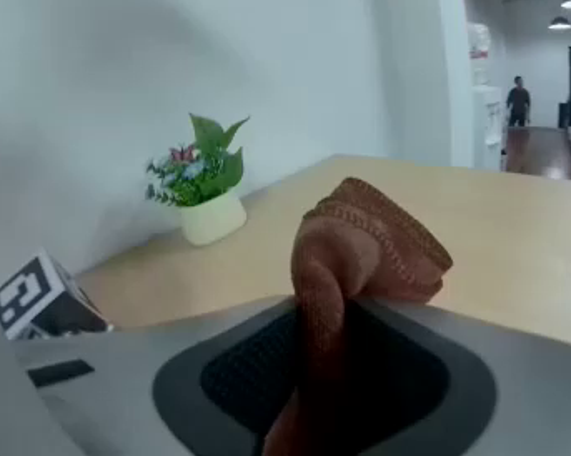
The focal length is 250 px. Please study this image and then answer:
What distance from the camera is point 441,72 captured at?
2.581 feet

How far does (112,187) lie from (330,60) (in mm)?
730

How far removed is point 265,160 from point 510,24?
579.5cm

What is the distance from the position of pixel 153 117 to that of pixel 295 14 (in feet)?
1.68

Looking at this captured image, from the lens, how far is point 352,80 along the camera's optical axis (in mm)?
786

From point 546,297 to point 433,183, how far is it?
0.34 metres

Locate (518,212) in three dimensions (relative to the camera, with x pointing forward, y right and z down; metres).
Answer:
(0.314, 0.387, -0.004)

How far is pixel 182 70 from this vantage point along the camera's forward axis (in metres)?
0.47

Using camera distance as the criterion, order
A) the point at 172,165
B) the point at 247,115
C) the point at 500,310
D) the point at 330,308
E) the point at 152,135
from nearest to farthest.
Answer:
the point at 330,308, the point at 500,310, the point at 172,165, the point at 152,135, the point at 247,115

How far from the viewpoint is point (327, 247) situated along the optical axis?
0.343ft

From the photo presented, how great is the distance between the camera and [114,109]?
426 millimetres

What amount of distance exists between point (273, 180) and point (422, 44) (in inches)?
35.10

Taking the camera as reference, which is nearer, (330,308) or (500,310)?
(330,308)

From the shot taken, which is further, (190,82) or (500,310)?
(190,82)

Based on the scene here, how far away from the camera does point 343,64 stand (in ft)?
2.43

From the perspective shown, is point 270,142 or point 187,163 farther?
point 270,142

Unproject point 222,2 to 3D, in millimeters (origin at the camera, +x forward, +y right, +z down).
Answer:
(455, -184, -531)

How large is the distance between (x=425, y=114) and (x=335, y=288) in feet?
3.87

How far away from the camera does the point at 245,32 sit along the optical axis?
0.52 m

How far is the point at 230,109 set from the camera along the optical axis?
56.9 centimetres

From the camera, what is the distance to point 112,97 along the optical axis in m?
0.42

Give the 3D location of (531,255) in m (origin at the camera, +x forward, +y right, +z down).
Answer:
(0.242, 0.317, 0.058)

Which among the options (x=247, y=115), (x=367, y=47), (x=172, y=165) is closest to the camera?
(x=172, y=165)
